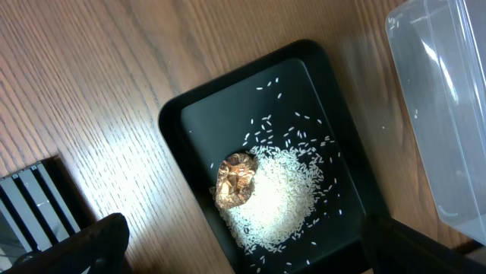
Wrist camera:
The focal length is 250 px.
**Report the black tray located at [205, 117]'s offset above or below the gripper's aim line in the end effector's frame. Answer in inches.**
Go 1.3 inches down.

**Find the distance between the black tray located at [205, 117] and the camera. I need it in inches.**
Its depth is about 11.2 inches.

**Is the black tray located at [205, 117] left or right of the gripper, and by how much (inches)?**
1.8 inches to the left, approximately.

